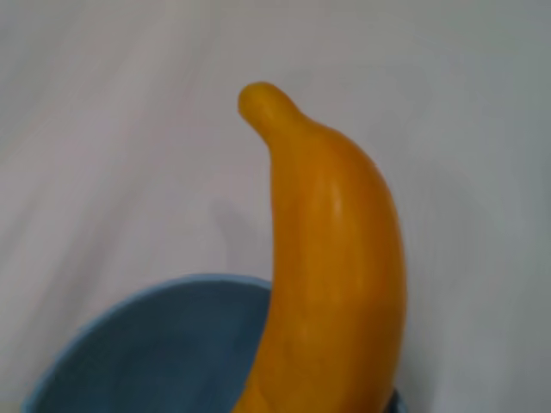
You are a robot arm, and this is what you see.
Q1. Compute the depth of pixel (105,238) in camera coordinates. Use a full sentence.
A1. From where the picture was taken, pixel (105,238) is about 295 mm away.

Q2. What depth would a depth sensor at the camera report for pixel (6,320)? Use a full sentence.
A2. Pixel (6,320) has a depth from the camera of 287 mm.

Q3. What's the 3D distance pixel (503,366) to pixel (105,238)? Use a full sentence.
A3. The estimated distance from pixel (105,238) to pixel (503,366) is 211 mm.

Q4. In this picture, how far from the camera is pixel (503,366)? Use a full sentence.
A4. The camera is separated from pixel (503,366) by 217 mm.

